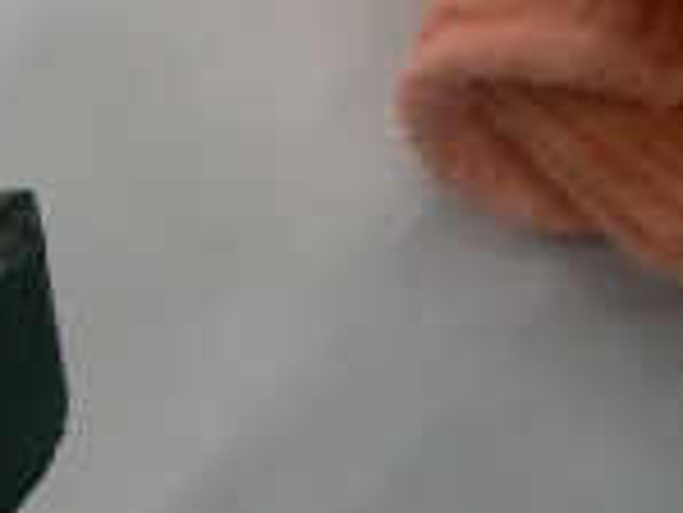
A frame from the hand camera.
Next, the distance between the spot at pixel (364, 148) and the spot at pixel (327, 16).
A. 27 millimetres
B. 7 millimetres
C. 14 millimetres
A.
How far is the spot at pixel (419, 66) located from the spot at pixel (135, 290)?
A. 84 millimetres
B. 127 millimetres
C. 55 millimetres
C.
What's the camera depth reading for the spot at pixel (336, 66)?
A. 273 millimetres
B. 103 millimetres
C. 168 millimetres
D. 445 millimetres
C.
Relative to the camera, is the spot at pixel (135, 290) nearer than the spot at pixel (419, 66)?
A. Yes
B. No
B.
